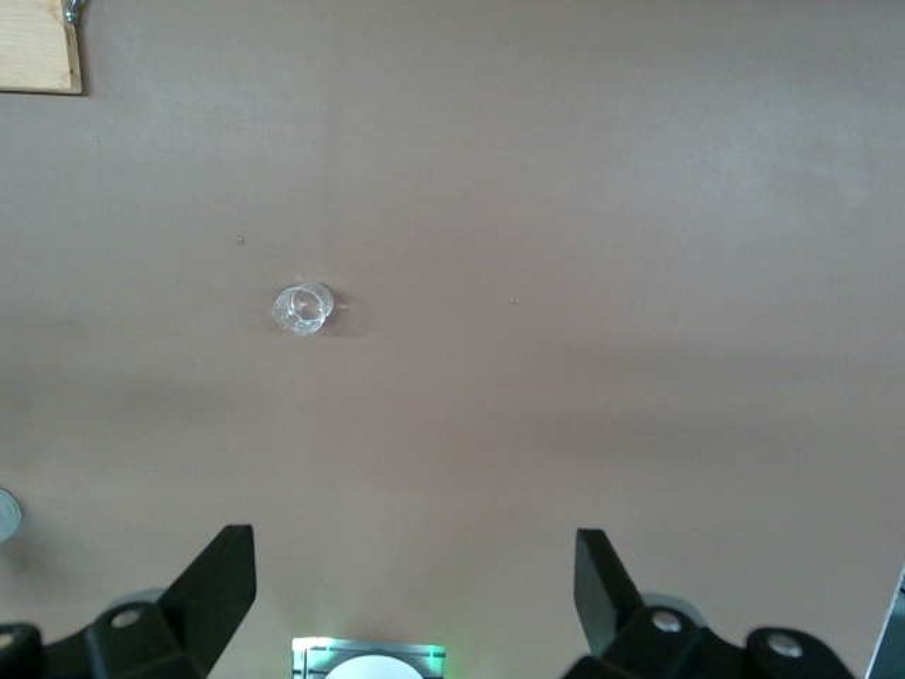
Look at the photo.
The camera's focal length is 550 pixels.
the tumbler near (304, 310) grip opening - 6.5 centimeters.
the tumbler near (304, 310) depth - 59.4 centimeters.
